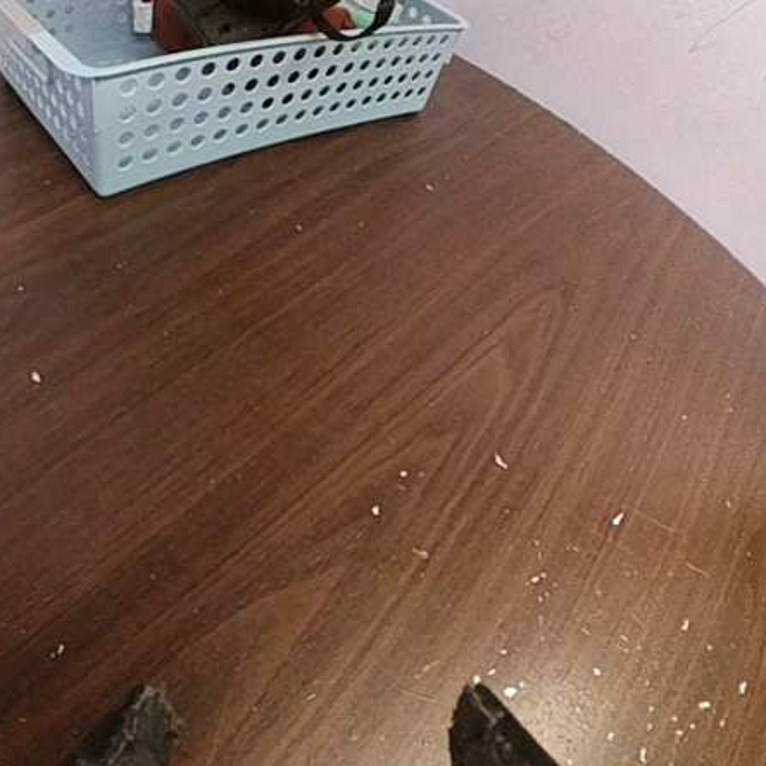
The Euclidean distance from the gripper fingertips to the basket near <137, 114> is 26.8 cm.
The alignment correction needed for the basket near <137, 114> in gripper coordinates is 8.5 cm to the left and 11.9 cm up.
